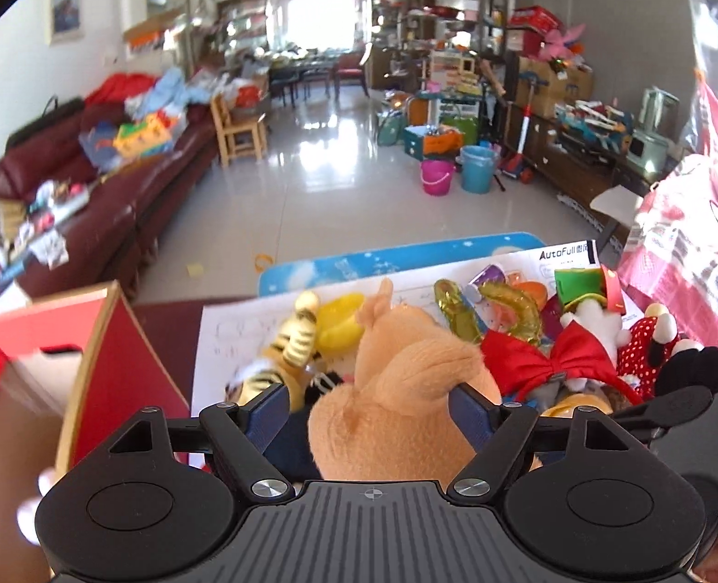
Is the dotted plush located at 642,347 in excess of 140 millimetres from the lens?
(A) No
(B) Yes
(B)
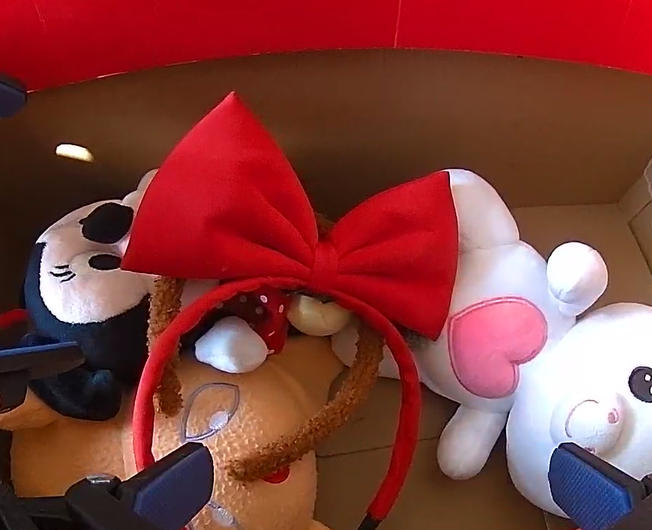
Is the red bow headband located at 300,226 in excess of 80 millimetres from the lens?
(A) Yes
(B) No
(A)
